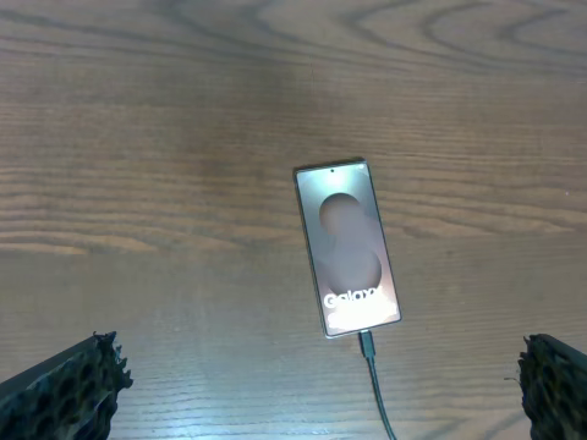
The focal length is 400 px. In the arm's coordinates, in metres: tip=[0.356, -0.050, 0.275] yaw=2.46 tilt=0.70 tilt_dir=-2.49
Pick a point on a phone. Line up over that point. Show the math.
Phone: pixel (336, 196)
Where the gripper would land: (248, 321)
Offset right in the image: about 0.079 m
Offset up in the image: about 0.121 m
Image right, in the arm's axes = (cos(yaw), sin(yaw)) = (cos(2.46), sin(2.46)) = (-0.777, 0.630)
Image up, in the arm's axes = (-sin(yaw), cos(yaw)) = (-0.630, -0.777)
Move = offset right * image right + offset up * image up = 0.079 * (-0.777, 0.630) + 0.121 * (-0.630, -0.777) = (-0.138, -0.044) m
Target = tip + move = (0.356, -0.050) + (-0.138, -0.044) = (0.218, -0.094) m
Length of the move = sqrt((-0.138)^2 + (-0.044)^2) = 0.145 m
Already lined up (within 0.02 m)? 0.145 >= 0.02, so no
